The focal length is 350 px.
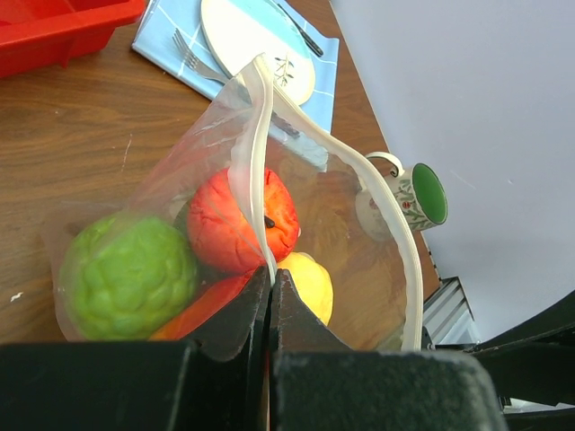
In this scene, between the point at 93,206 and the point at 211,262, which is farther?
the point at 93,206

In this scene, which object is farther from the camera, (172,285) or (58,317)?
(58,317)

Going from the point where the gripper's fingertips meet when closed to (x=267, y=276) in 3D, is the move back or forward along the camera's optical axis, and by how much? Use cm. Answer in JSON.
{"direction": "back", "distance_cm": 2.0}

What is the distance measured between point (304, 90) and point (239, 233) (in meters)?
0.44

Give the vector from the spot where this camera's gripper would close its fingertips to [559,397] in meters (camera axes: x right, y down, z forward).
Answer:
(0.148, 0.070, 0.034)

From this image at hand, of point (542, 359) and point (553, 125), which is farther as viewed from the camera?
point (553, 125)

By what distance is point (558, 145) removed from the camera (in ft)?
1.90

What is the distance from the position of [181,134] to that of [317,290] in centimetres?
26.8

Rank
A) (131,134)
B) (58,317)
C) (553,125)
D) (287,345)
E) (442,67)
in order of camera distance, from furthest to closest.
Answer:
(442,67), (553,125), (131,134), (58,317), (287,345)

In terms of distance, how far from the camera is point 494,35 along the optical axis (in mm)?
605

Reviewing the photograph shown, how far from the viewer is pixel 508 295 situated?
2.246ft

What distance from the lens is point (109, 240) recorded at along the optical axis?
0.22 meters

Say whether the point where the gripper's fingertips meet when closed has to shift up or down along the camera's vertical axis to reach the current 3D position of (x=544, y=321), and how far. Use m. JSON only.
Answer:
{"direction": "down", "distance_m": 0.027}

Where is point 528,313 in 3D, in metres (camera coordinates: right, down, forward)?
(0.454, 0.184, 0.667)

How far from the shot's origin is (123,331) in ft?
0.67

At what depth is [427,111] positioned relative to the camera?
28.03 inches

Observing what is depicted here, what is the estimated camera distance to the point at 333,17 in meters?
0.73

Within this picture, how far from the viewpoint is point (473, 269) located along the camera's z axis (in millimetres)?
721

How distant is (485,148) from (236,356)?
716 millimetres

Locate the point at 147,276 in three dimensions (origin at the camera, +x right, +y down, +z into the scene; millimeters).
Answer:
(-85, 34, 203)

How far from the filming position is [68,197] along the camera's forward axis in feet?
1.01

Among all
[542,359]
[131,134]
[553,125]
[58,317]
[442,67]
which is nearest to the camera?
[542,359]

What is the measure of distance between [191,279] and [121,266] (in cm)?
4.2

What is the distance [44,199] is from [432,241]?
2.309 ft

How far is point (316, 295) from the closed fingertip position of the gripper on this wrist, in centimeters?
8.8

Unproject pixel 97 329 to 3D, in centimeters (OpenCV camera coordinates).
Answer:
(-11.6, 6.5, 20.5)
